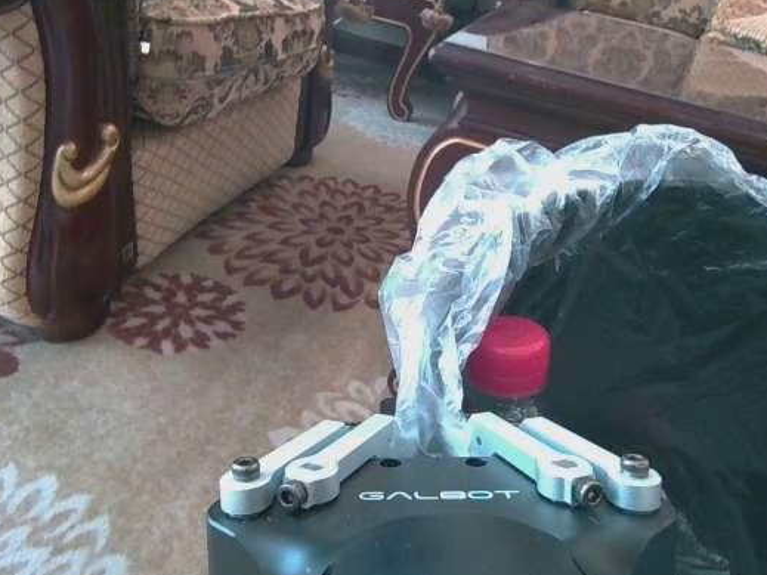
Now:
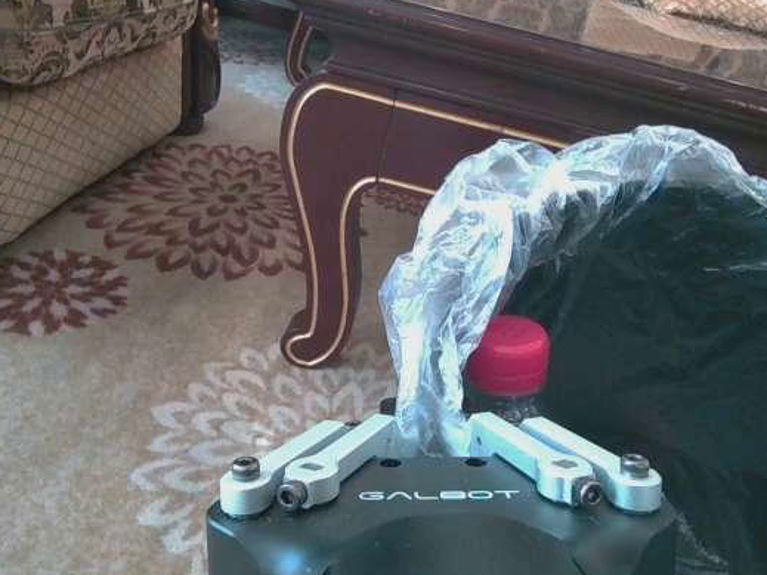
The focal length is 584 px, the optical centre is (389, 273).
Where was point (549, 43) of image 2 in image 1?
[687, 109]
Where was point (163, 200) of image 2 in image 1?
[276, 229]
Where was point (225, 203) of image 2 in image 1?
[332, 235]
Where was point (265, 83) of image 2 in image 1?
[367, 117]
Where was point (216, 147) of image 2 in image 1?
[323, 179]
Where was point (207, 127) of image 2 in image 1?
[315, 160]
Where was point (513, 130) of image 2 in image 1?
hidden
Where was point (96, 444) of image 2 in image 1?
[220, 462]
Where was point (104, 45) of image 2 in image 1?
[242, 89]
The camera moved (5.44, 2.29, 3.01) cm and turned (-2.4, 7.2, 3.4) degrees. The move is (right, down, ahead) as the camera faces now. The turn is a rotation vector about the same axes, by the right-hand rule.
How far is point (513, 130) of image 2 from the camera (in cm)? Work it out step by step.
Match in image 1: hidden, so can't triangulate
Depth by eye ≈ 63.0 cm
